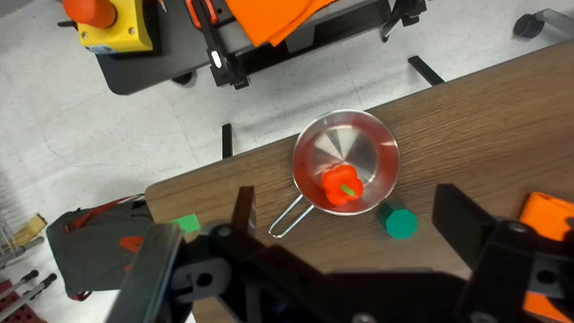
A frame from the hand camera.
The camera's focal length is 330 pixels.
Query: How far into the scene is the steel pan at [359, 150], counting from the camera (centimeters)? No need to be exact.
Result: About 45 centimeters
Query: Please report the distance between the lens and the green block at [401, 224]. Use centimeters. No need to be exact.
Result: About 42 centimeters
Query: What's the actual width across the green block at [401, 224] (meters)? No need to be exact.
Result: About 0.05 meters
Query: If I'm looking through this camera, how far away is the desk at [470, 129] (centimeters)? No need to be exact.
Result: About 44 centimeters
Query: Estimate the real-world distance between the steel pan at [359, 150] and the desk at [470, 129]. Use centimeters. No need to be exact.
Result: About 15 centimeters
